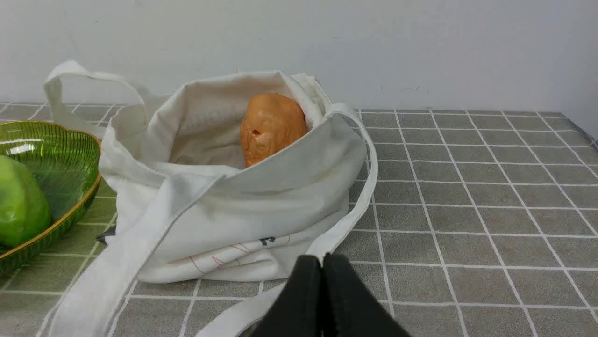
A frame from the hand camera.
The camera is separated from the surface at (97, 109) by 569 mm.
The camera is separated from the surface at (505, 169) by 469 mm.
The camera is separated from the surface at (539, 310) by 319 mm.
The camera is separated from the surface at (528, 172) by 468 mm.
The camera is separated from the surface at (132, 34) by 524 mm.
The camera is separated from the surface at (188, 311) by 305 mm.
